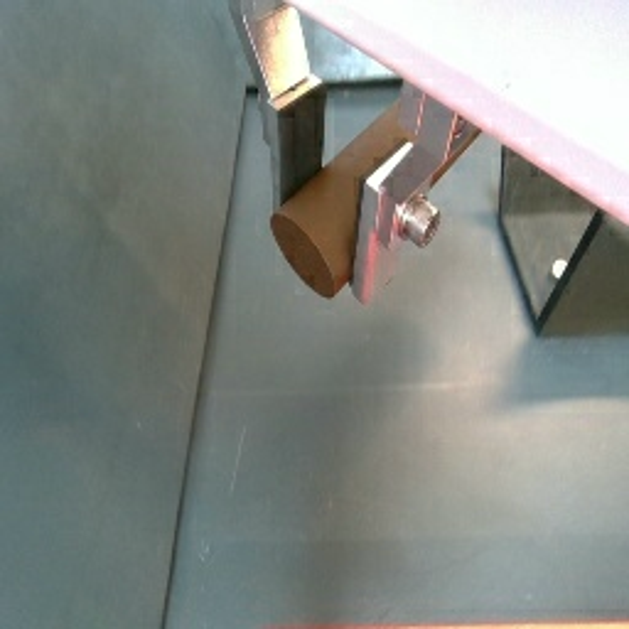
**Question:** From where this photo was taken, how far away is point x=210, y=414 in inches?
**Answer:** 8.8 inches

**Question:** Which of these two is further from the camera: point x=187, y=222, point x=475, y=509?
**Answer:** Point x=187, y=222

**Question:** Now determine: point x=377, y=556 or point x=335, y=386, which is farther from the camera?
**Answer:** Point x=335, y=386

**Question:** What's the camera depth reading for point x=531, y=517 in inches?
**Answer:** 7.5 inches

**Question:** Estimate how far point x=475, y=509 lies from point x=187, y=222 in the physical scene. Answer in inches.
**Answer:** 8.4 inches

